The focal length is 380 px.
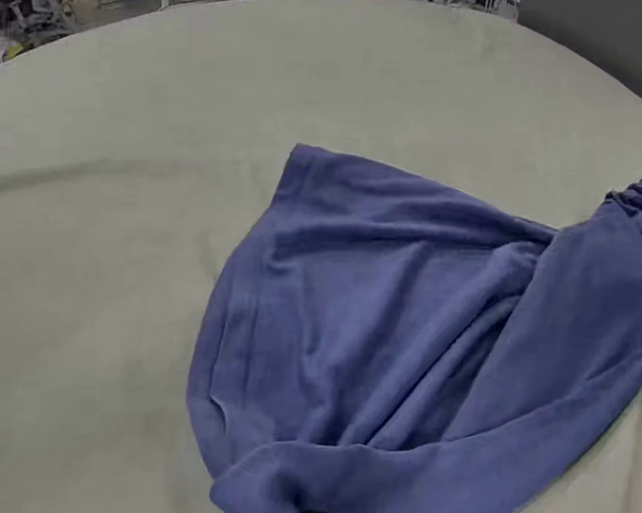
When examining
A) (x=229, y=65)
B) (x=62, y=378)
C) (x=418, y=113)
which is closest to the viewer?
(x=62, y=378)

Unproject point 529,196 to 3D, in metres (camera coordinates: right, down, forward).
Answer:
(0.194, -0.065, 0.331)

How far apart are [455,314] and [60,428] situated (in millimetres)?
238

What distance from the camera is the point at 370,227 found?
26.2cm

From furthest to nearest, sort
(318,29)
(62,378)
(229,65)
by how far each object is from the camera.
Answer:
(318,29), (229,65), (62,378)

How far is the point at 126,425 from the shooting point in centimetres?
16.8

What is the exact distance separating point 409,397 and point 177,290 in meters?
0.154

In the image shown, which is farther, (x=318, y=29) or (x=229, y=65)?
(x=318, y=29)

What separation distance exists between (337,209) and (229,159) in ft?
0.394

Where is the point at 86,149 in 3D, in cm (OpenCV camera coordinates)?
(-24.3, -12.8, 35.8)

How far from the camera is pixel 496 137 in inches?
15.99

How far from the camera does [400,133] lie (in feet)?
1.262

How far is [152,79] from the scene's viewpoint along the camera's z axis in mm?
496

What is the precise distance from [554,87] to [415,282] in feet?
2.067

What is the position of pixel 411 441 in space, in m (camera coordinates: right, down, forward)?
(0.048, 0.092, 0.177)

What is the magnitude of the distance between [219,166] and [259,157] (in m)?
0.037

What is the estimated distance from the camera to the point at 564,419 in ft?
0.596

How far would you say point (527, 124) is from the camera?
45.0 cm

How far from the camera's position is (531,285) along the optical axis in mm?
232

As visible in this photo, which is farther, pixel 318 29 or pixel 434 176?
pixel 318 29

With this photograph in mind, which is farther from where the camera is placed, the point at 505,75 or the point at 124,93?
the point at 505,75

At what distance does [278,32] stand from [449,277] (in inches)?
24.88

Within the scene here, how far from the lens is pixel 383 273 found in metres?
0.242
